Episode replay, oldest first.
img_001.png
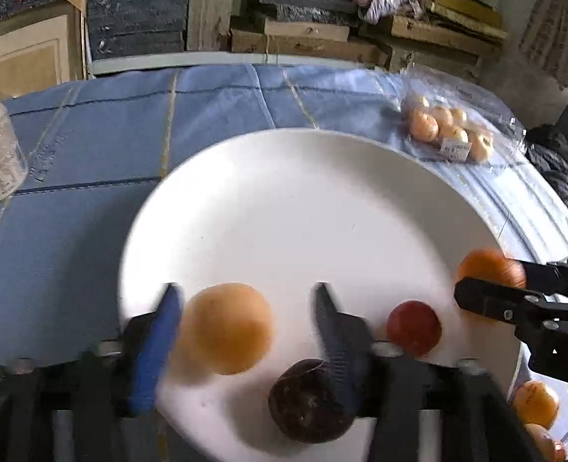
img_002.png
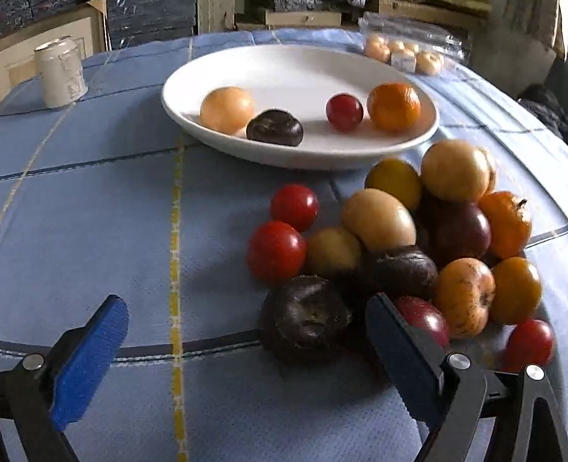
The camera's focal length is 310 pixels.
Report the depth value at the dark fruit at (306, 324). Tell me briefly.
Approximately 12.4 cm.
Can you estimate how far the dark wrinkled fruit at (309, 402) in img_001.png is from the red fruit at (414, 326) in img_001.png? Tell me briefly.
About 6.8 cm.
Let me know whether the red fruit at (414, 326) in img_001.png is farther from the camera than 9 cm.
Yes.
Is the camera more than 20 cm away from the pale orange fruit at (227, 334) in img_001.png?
No.
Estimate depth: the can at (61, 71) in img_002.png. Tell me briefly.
I'd estimate 26.5 cm.
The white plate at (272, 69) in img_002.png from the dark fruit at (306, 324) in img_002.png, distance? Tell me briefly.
Just about 31.3 cm.
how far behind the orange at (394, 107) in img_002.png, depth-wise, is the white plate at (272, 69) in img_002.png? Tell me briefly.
10.7 cm, approximately.
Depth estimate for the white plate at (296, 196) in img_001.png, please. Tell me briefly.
23.5 cm from the camera.
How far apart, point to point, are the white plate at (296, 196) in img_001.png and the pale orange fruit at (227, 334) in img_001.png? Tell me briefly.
Roughly 13.3 cm.
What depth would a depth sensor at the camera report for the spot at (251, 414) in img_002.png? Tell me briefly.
About 11.4 cm.
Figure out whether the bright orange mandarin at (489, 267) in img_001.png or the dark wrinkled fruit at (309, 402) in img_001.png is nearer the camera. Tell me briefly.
The nearer one is the dark wrinkled fruit.
